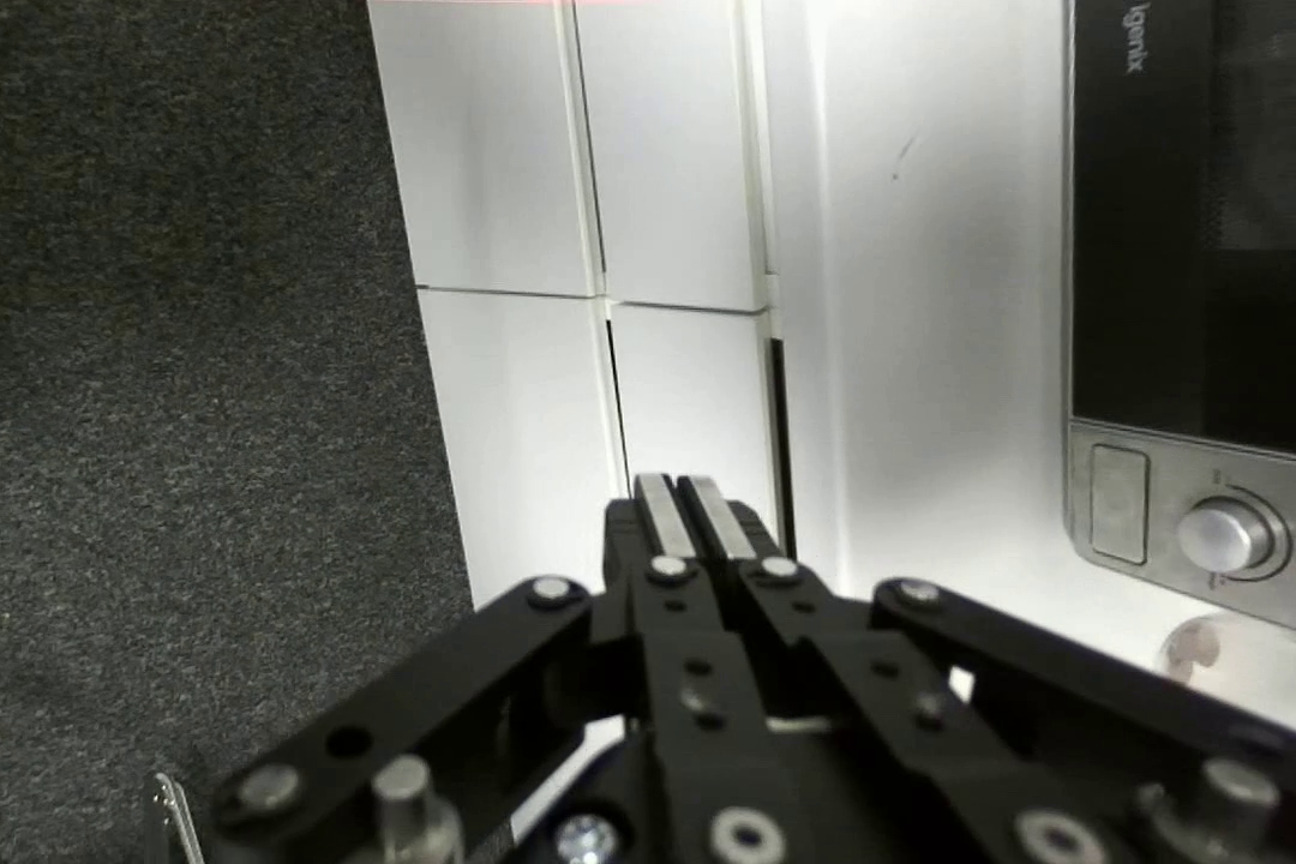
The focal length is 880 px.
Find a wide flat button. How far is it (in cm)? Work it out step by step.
Location: (1121, 504)
Opposite edges: (1117, 558), (1119, 448)
Apparent span = √((1119 - 1117)² + (558 - 448)²) = 110 px
Physical span ≈ 5.9 cm
Depth = focal length × physical span / apparent span = 880 × 5.9 / 110 = 47.2 cm
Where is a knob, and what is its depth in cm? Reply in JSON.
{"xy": [1224, 534], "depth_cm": 39.5}
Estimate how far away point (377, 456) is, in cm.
143.3
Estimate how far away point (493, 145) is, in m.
0.814
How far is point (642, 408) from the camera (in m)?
0.636
